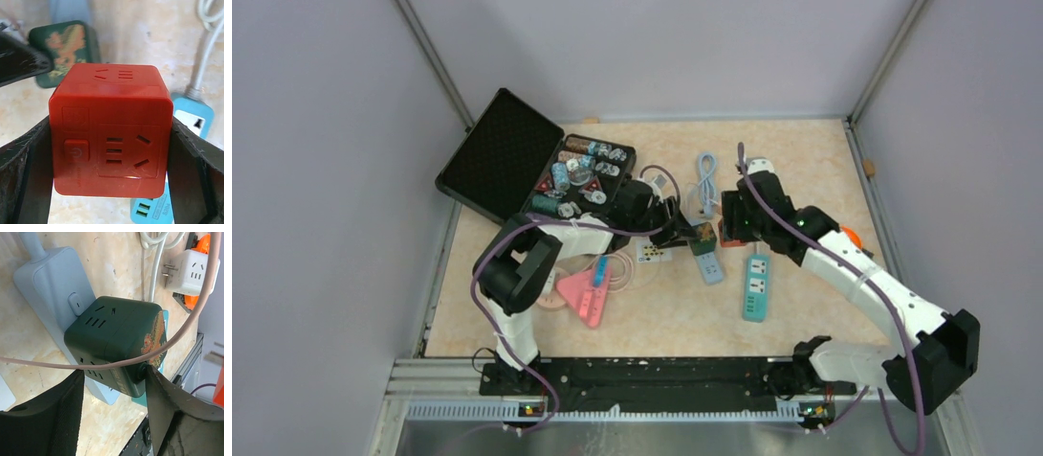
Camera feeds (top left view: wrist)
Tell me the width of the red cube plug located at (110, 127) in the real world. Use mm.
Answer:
The real width of the red cube plug located at (110, 127) is roughly 57 millimetres.
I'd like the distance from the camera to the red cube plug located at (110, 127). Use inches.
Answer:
Along the camera's viewing axis, the red cube plug located at (110, 127) is 4.7 inches out.
